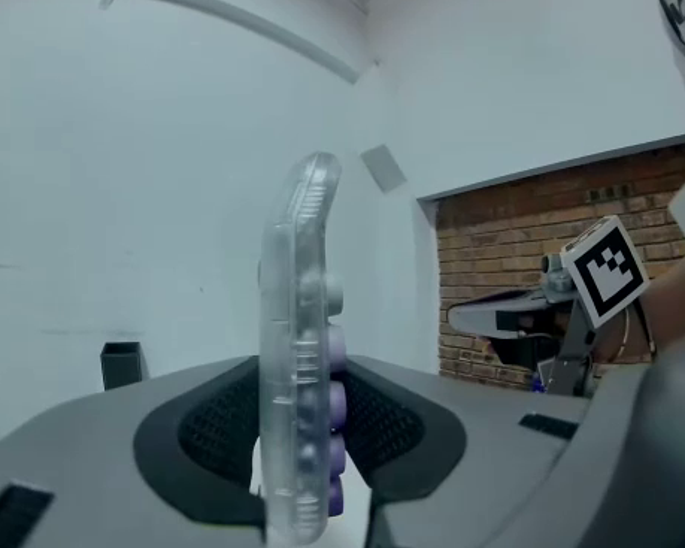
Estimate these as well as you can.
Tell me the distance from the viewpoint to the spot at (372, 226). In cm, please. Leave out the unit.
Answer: 106.7
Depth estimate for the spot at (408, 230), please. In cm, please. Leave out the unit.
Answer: 106.8
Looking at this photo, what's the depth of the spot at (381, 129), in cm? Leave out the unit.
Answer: 110.4
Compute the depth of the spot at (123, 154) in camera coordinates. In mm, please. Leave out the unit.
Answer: 380
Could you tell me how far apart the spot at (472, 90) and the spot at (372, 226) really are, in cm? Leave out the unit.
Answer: 86.0
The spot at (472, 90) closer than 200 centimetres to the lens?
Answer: Yep
